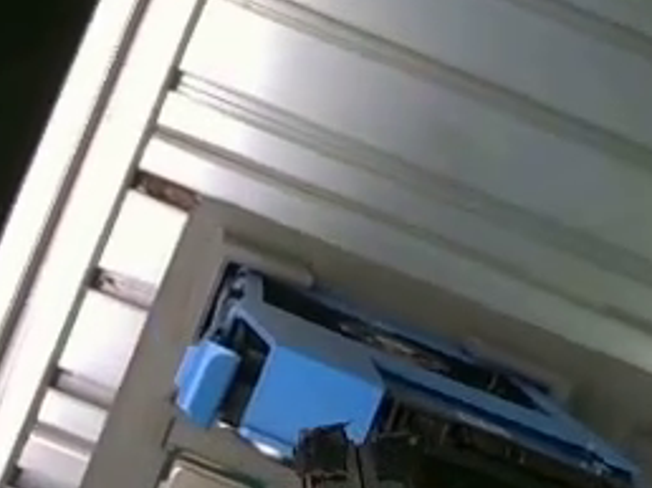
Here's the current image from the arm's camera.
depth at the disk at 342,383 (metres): 0.221
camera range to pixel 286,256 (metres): 0.365
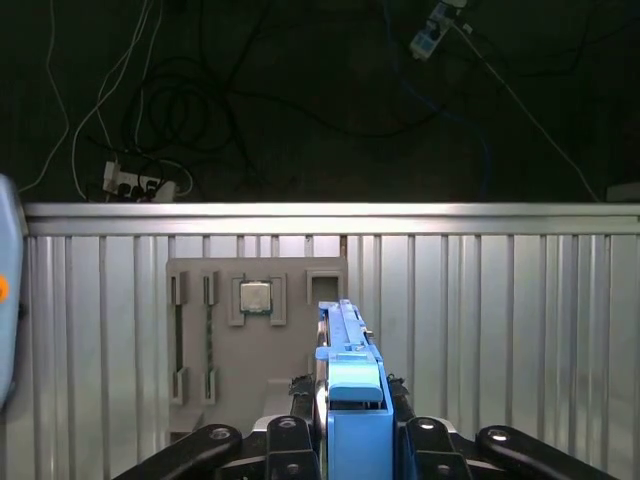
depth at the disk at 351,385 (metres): 0.127
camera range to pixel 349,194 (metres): 1.286
